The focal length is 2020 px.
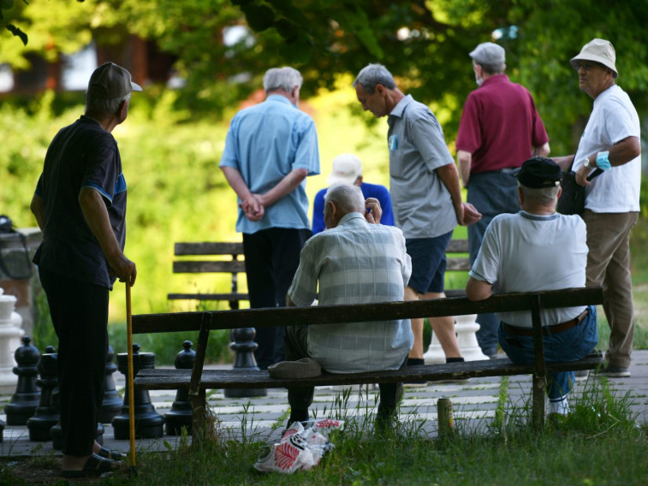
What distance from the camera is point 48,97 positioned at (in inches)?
1990

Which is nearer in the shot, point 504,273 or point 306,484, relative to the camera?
point 306,484

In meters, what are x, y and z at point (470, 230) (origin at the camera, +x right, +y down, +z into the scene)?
(1.11, -0.09, 15.32)

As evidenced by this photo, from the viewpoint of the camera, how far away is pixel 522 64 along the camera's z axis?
26595 millimetres

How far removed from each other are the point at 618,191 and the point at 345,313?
408cm

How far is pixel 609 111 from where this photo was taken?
12943mm

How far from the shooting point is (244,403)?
14066mm

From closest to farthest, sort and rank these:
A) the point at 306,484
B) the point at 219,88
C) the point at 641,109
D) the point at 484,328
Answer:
1. the point at 306,484
2. the point at 484,328
3. the point at 641,109
4. the point at 219,88

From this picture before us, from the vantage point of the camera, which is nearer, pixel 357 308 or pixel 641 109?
pixel 357 308

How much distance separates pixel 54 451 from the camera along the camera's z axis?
1116 centimetres

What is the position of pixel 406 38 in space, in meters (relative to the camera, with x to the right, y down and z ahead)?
(1.37, -3.42, 33.59)

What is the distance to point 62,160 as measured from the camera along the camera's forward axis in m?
9.43

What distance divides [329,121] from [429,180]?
33.2 m

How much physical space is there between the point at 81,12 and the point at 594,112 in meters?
32.0

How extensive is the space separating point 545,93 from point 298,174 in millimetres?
12456

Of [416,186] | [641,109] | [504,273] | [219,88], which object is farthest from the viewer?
[219,88]

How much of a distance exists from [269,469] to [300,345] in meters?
1.37

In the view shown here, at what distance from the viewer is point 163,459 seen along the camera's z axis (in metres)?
9.86

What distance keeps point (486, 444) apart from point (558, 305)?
30.6 inches

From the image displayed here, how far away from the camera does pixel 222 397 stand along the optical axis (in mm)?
14817

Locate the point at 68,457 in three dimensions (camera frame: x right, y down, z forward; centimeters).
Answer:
(-122, 102, 964)

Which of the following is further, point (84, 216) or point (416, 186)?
point (416, 186)

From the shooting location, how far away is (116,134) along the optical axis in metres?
48.0
